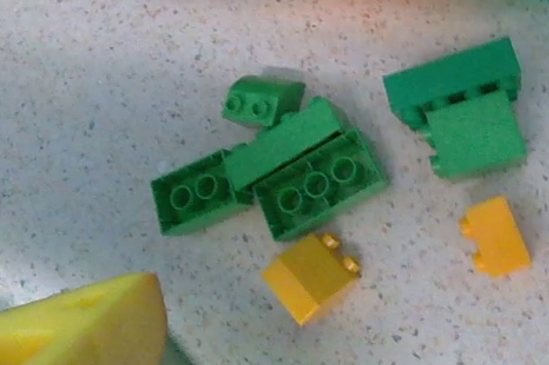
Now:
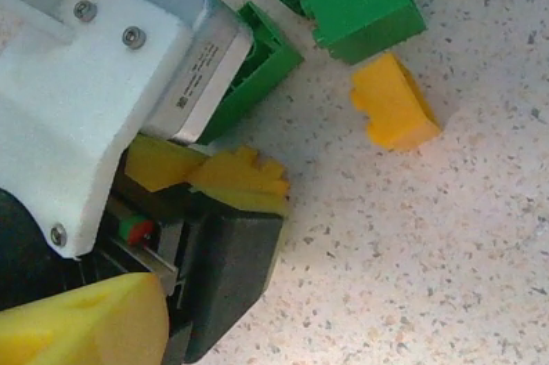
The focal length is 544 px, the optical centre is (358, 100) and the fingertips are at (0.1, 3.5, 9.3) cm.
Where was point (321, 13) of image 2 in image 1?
[442, 144]
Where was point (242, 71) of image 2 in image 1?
[357, 179]
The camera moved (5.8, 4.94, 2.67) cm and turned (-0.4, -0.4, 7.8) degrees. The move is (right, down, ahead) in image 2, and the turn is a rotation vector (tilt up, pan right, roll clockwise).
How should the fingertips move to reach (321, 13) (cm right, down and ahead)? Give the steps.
Match in image 1: (442, 144)
Lens distortion: small
Corrected for the turn = (442, 144) rotated by (0.4, 0.4, -7.8) degrees = (451, 128)
Disparity in x = 451 - 321 = 130 px
Pixels from centre = 451 - 358 = 93 px
Depth = (focal length · move right - pixels from centre · move ahead) / disparity = (544 · 5.8 - 93 · 2.67) / 130 = (3155.2 - 248.31) / 130 = 2906.89 / 130 = 22.4 cm
Right of the camera = (x - centre x) · depth / focal length = (321 - 358) · 22.4 / 544 = -1.5 cm
Down from the camera = (y - centre y) · depth / focal length = (13 - 100) · 22.4 / 544 = -3.6 cm
Offset = (right, down, depth) - fingertips = (-1.5, -3.6, 22.4) - (0.1, 3.5, 9.3) = (-1.6, -7.1, 13.1) cm
Would the fingertips close on that exact spot? no
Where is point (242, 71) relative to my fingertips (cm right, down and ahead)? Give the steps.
Match in image 1: (357, 179)
Lens distortion: small
Corrected for the turn = (357, 179) rotated by (0.4, 0.4, -7.8) degrees = (371, 174)
Disparity in x = 371 - 242 = 129 px
Pixels from centre = 371 - 358 = 13 px
Depth = (focal length · move right - pixels from centre · move ahead) / disparity = (544 · 5.8 - 13 · 2.67) / 129 = (3155.2 - 34.71) / 129 = 3120.49 / 129 = 24.2 cm
Right of the camera = (x - centre x) · depth / focal length = (242 - 358) · 24.2 / 544 = -5.2 cm
Down from the camera = (y - centre y) · depth / focal length = (71 - 100) · 24.2 / 544 = -1.3 cm
Offset = (right, down, depth) - fingertips = (-5.2, -1.3, 24.2) - (0.1, 3.5, 9.3) = (-5.3, -4.8, 14.9) cm
Would the fingertips close on that exact spot? no
